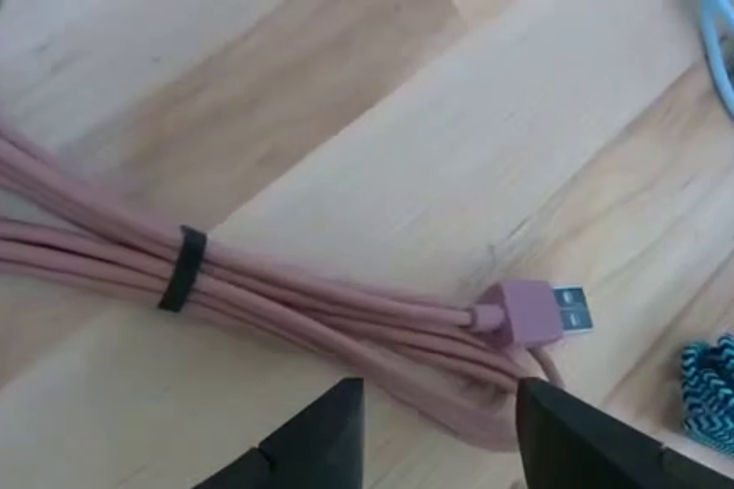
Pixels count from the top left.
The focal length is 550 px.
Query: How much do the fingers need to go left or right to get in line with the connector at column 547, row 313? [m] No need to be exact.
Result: 0.03 m to the right
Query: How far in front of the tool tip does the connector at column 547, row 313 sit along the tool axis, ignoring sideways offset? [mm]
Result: 27 mm
